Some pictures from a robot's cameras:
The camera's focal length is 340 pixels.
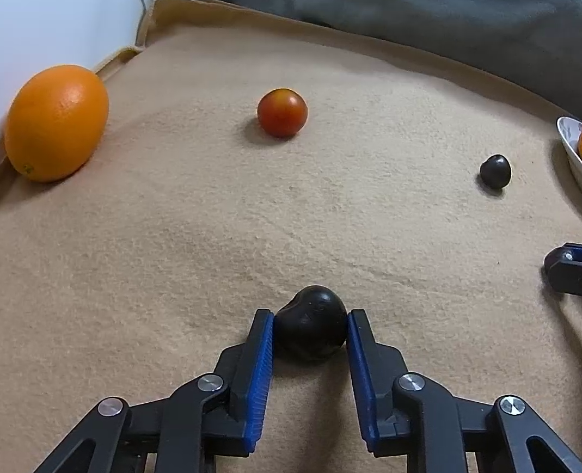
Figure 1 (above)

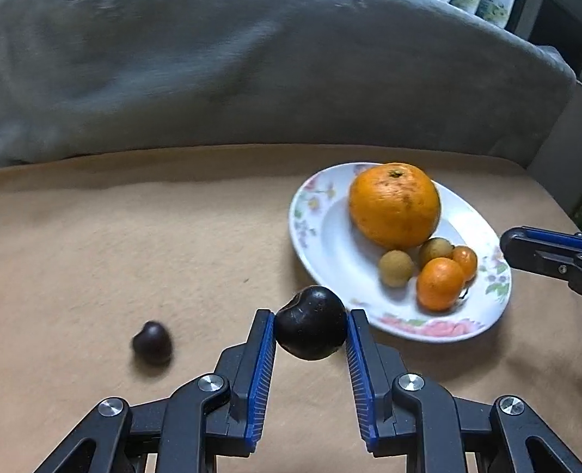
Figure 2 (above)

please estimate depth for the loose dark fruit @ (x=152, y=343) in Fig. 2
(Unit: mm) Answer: 164
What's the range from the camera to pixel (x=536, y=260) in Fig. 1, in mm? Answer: 165
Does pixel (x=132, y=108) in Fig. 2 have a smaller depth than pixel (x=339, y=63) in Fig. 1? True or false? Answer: True.
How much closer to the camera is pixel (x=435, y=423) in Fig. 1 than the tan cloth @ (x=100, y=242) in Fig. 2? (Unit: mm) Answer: 160
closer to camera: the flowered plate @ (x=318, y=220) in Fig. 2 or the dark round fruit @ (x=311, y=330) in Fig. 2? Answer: dark round fruit
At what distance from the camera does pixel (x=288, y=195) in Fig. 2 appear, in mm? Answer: 286
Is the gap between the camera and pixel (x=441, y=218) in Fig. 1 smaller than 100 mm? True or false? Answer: False.
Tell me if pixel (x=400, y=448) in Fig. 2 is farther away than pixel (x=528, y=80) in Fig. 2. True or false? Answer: False.
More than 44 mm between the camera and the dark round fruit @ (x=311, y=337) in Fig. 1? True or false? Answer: True.
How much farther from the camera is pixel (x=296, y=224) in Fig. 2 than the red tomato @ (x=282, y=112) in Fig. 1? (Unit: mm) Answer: 37
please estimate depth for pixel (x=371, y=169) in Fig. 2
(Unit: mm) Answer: 248
